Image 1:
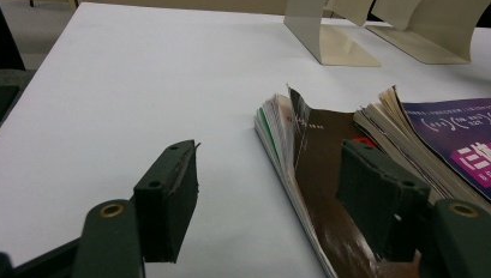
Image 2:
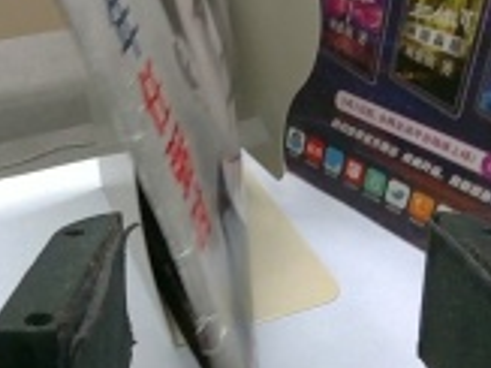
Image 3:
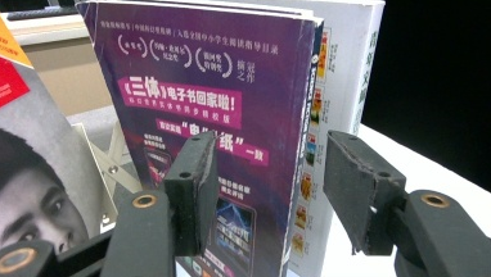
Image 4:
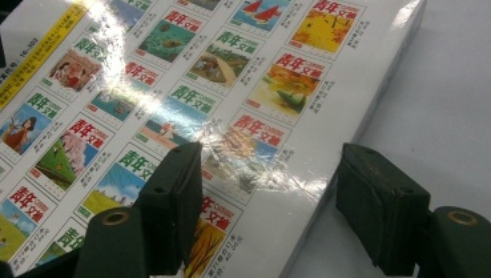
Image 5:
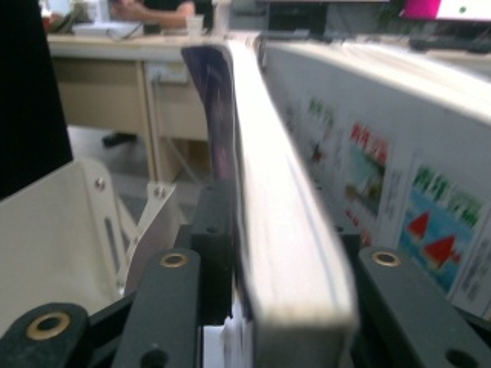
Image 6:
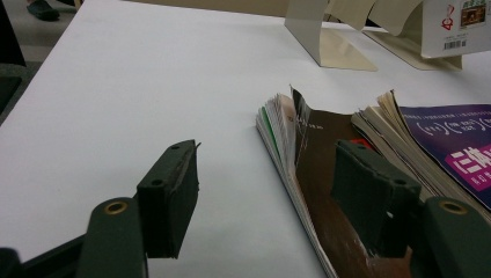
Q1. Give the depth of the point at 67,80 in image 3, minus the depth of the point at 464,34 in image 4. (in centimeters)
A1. 113.0 cm

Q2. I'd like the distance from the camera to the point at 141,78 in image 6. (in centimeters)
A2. 21.2 cm

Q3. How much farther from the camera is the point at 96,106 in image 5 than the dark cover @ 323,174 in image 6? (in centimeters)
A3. 139.1 cm

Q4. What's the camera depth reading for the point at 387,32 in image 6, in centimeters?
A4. 43.6 cm

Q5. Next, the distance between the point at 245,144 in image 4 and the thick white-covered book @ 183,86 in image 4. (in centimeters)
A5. 4.4 cm

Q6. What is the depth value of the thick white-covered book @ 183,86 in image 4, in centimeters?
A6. 13.5 cm

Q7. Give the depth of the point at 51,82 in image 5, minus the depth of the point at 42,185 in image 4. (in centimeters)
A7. 102.8 cm

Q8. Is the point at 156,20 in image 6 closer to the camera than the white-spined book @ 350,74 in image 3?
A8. No

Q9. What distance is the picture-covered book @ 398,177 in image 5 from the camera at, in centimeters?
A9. 10.1 cm

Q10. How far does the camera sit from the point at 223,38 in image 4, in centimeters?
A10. 14.3 cm

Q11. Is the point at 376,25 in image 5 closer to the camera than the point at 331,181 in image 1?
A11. No

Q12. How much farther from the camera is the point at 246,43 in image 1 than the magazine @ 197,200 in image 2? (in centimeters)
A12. 12.1 cm

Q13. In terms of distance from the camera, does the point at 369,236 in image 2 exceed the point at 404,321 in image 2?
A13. Yes

